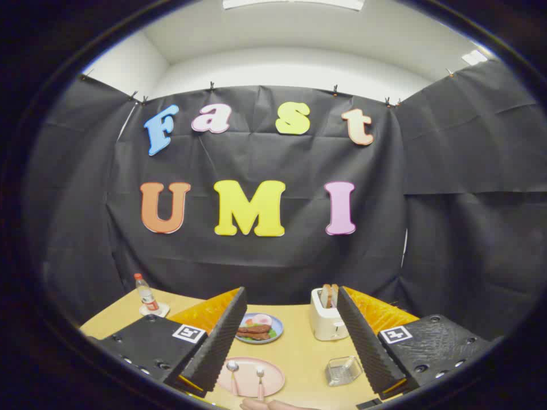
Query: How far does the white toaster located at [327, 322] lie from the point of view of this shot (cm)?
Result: Around 43.0 centimetres.
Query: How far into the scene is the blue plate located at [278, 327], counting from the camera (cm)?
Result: Depth: 53.9 centimetres.
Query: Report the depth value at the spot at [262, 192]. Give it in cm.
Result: Roughly 84.4 centimetres.
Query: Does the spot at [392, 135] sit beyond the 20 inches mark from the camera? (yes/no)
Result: Yes
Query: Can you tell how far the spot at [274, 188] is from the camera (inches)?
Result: Somewhere near 33.3 inches.
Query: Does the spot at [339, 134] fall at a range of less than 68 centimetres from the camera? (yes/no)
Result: No
